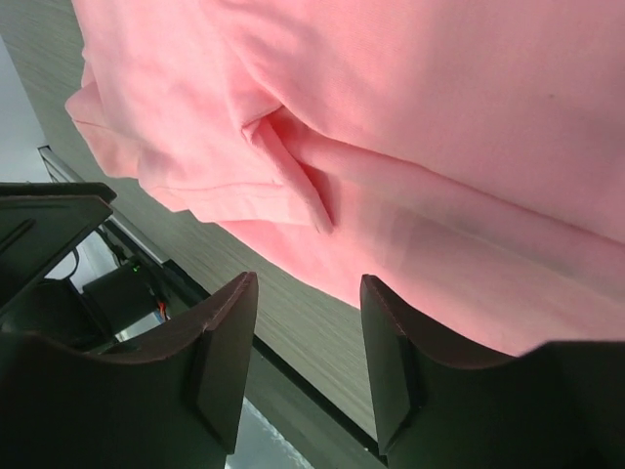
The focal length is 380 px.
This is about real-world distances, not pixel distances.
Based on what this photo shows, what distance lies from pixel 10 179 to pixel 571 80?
0.687 m

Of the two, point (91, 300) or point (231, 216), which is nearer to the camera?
point (231, 216)

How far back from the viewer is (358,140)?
144 mm

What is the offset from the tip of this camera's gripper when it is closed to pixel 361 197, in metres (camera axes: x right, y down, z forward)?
(0.022, -0.033, 0.007)

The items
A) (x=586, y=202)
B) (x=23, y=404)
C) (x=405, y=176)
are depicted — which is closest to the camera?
(x=23, y=404)

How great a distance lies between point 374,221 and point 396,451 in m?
0.090

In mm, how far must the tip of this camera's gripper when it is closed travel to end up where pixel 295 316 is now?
103

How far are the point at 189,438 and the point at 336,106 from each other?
0.383 feet

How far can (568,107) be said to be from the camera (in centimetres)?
9.4

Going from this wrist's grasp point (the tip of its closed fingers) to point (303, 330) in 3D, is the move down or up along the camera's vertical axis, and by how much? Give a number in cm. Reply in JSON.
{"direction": "down", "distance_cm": 4.5}

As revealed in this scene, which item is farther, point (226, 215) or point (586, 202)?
point (226, 215)

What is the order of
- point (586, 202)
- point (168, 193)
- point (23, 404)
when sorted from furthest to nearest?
point (168, 193) > point (586, 202) > point (23, 404)

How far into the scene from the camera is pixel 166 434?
0.214 feet

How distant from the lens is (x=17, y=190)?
0.698 ft

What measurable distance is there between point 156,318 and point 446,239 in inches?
15.20

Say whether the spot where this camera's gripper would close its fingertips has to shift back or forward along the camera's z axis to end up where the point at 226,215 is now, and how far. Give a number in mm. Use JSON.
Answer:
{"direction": "forward", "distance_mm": 67}

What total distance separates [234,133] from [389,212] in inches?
3.12

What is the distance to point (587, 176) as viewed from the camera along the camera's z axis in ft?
0.320

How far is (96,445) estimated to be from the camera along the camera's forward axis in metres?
0.047

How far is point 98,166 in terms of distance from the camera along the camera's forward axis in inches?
15.85

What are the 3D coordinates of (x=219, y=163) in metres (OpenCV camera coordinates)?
(-0.048, -0.036, 0.194)

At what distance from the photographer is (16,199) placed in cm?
19.0

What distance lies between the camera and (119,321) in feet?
1.268

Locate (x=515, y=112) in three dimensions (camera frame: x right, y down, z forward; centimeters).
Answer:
(5.4, -3.3, 10.3)

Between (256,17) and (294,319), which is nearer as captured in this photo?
(256,17)

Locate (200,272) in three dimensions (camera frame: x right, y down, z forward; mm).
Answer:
(-98, 33, 331)
